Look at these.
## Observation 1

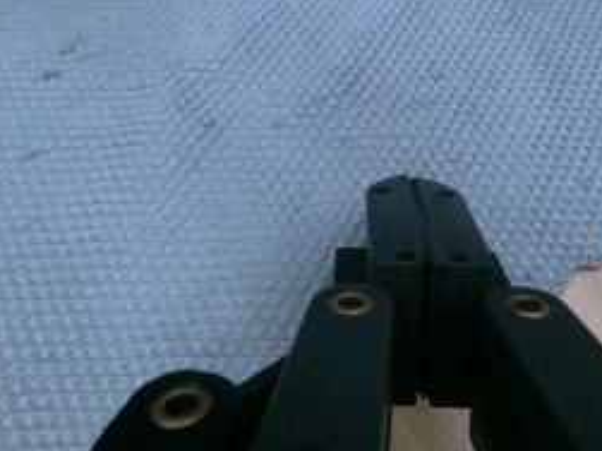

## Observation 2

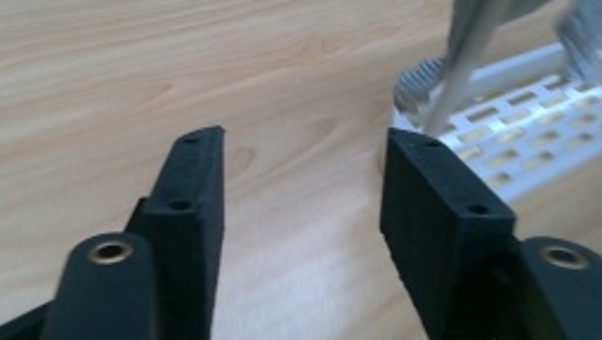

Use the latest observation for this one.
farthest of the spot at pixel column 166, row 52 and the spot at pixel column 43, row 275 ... the spot at pixel column 166, row 52
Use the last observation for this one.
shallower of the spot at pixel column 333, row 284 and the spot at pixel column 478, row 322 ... the spot at pixel column 478, row 322
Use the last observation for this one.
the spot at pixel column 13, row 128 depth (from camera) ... 9.2 inches
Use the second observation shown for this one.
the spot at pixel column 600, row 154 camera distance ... 11.1 inches
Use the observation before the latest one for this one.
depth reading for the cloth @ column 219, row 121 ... 4.7 inches
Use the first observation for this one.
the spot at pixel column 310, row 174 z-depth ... 4.3 inches
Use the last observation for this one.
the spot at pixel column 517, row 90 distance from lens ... 11.4 inches
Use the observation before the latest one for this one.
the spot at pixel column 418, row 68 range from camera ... 4.9 inches
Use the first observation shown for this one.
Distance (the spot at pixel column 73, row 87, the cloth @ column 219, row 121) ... 1.4 inches
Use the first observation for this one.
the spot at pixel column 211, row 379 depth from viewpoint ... 2.5 inches
